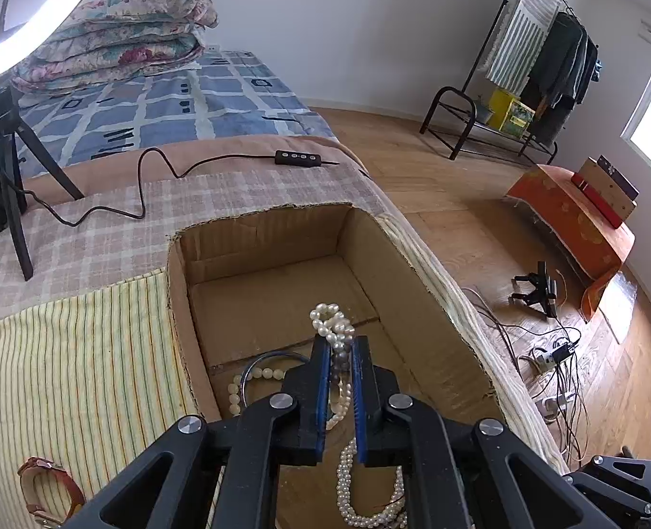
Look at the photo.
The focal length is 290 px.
Input: Is it the case that pixel (x=557, y=74) is closer to the camera than pixel (x=160, y=364)? Write 1 for yes and 0 for no.
Output: 0
Input: which is nearer, pixel (x=294, y=364) or pixel (x=337, y=124)
Output: Pixel (x=294, y=364).
Input: What's nearer the camera in this picture, pixel (x=393, y=292) or pixel (x=553, y=169)?
Output: Pixel (x=393, y=292).
